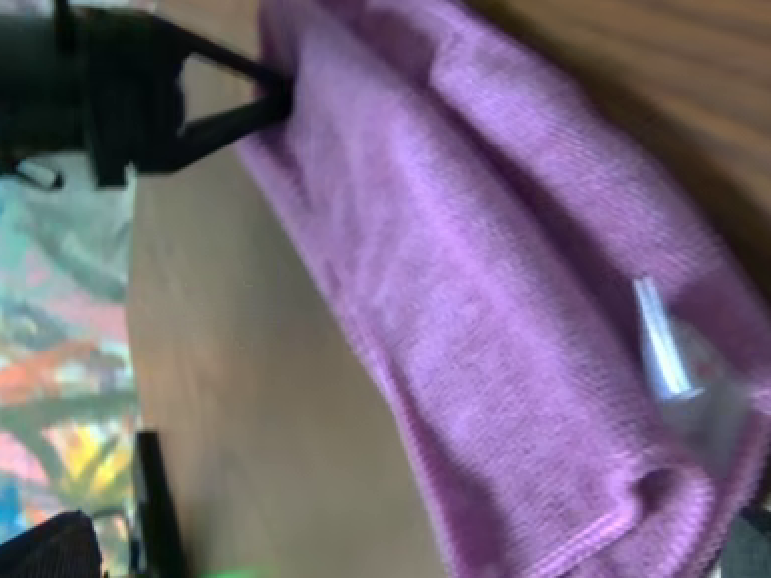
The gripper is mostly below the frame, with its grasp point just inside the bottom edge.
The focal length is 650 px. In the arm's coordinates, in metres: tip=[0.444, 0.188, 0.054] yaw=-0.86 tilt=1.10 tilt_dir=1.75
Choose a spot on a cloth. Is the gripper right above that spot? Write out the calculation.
Cloth: pixel (477, 210)
Where the gripper would land: (691, 507)
Offset right in the image ≈ -0.057 m
Offset up in the image ≈ 0.069 m
Image right, in the arm's axes = (cos(yaw), sin(yaw)) = (cos(-0.86), sin(-0.86)) = (0.652, -0.758)
Image up, in the arm's axes = (-sin(yaw), cos(yaw)) = (0.758, 0.652)
Move = offset right * image right + offset up * image up = -0.057 * (0.652, -0.758) + 0.069 * (0.758, 0.652) = (0.015, 0.088) m
New position = tip + move = (0.444, 0.188) + (0.015, 0.088) = (0.459, 0.276) m
Length of the move = sqrt(0.015^2 + 0.088^2) = 0.089 m
Lined up (within 0.02 m)? 0.089 >= 0.02, so no
